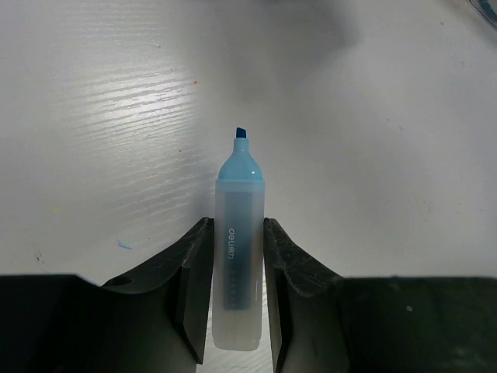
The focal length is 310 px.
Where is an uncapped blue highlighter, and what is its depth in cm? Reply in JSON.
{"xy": [238, 256], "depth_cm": 13.9}
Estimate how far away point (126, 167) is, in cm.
15.6
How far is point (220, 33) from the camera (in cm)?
18.7
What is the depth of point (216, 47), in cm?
18.4
